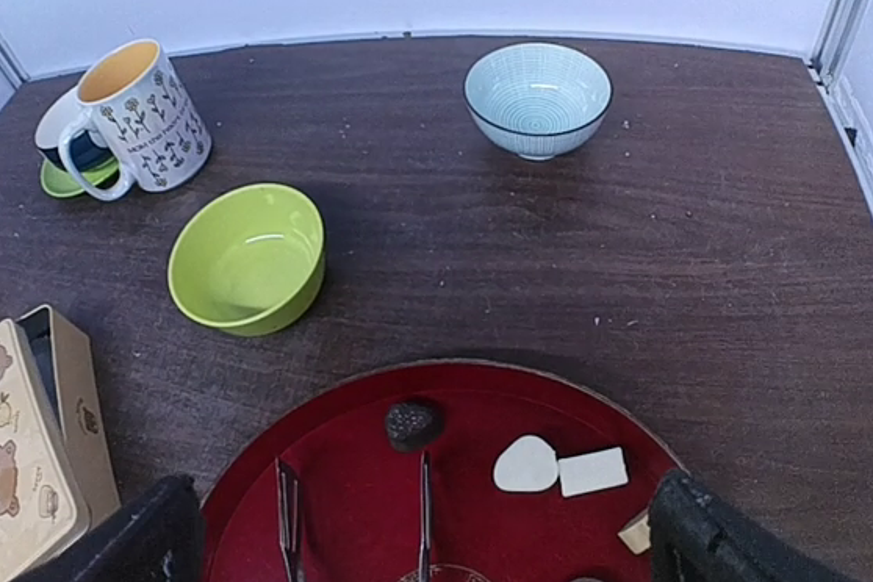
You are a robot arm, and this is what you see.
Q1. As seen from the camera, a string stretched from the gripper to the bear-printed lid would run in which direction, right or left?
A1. left

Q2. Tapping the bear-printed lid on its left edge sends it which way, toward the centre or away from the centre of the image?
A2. toward the centre

